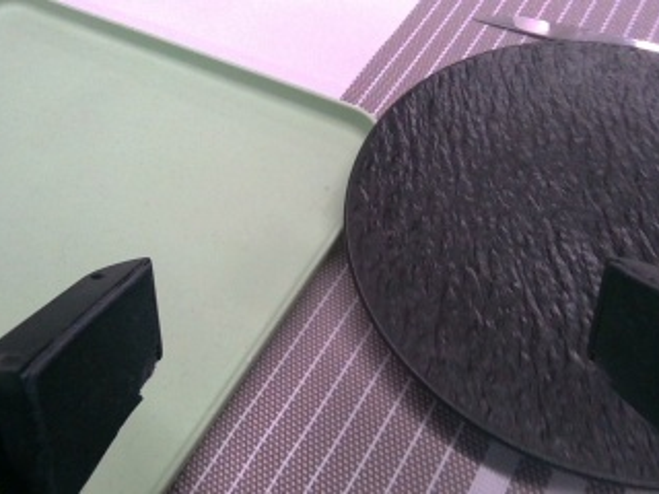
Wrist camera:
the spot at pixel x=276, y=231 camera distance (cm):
22.6
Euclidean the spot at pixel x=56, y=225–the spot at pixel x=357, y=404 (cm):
19.0
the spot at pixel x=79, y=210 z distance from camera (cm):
24.9
